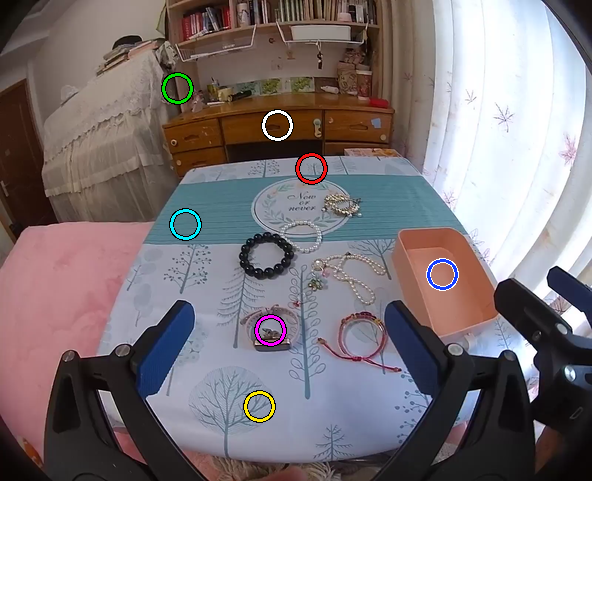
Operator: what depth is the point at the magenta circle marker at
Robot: About 0.254 metres.
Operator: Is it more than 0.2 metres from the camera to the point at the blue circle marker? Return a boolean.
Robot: True
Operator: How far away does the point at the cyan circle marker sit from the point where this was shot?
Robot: About 0.434 metres.
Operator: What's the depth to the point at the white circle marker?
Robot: About 0.987 metres.
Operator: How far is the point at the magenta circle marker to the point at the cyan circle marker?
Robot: About 0.294 metres.
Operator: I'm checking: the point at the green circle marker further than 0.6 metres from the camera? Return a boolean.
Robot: True
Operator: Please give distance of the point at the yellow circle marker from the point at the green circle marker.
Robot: About 1.511 metres.
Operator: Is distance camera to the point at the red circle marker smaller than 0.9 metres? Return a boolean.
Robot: True
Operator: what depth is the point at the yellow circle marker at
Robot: About 0.191 metres.
